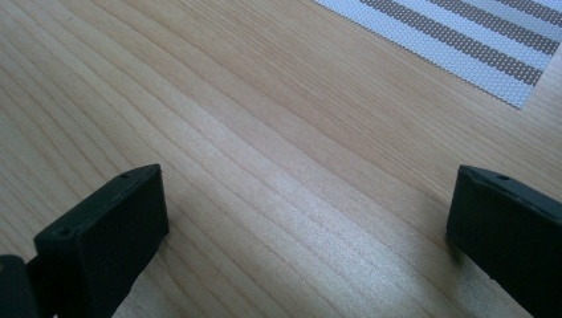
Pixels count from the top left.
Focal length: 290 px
How far back from the lens is the surface at (355, 13) (centimetres)? Round it. Answer: 14 centimeters
what is distance between the surface at (296, 47) and the surface at (306, 215)
In centimetres, please. Round it. Answer: 8 centimeters
What's the depth of the surface at (233, 96) in this frame (centimetres)? Round it. Answer: 12 centimeters
What's the camera depth reading for the surface at (297, 130) (centimetres)? Round it. Answer: 11 centimeters
